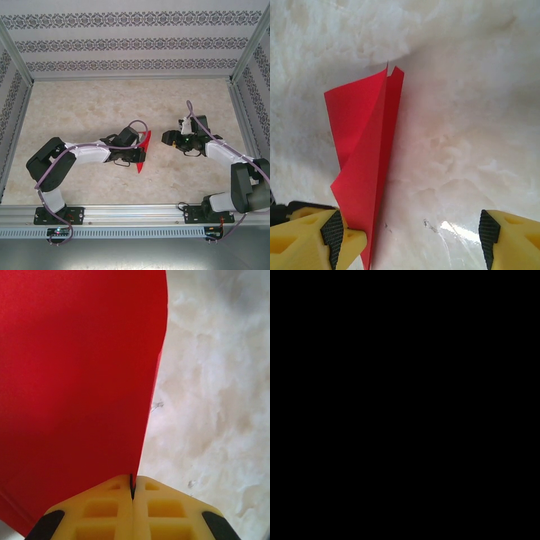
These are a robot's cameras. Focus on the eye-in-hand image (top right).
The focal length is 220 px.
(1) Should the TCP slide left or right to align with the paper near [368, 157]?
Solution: left
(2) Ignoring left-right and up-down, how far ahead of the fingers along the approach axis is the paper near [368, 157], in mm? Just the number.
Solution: 83
